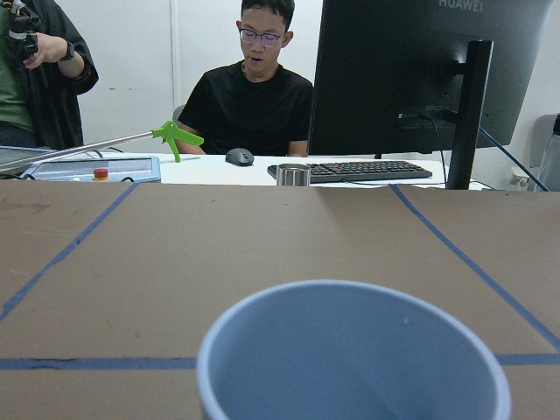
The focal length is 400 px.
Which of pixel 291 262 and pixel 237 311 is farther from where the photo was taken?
pixel 291 262

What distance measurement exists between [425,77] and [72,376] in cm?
71.2

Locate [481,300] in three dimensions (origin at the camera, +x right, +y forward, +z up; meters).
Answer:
(0.170, 0.342, -0.078)

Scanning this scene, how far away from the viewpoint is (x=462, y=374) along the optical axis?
0.119 meters

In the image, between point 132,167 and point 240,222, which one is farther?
point 132,167

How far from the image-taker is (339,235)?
461 mm

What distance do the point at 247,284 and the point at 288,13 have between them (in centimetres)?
129.0

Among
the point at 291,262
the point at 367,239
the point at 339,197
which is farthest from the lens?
the point at 339,197

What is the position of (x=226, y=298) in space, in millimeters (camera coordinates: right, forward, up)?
(-45, 330, -74)

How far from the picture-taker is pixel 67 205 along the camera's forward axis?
0.521m

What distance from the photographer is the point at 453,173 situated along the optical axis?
2.432 feet

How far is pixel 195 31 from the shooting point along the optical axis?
7.664 ft

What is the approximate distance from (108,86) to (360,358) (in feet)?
8.489

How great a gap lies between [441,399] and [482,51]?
0.689 m

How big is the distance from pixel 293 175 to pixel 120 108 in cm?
208.7

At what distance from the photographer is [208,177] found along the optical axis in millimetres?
1063

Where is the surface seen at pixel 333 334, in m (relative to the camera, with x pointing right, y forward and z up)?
(0.019, 0.148, -0.046)

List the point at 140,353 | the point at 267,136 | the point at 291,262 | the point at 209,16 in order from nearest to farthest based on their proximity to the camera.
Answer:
the point at 140,353 < the point at 291,262 < the point at 267,136 < the point at 209,16

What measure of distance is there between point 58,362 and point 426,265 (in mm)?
322

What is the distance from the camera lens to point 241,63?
1.578 meters

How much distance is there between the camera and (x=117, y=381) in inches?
9.39

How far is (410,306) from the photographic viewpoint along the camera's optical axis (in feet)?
0.441

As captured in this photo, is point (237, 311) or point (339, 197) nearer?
point (237, 311)
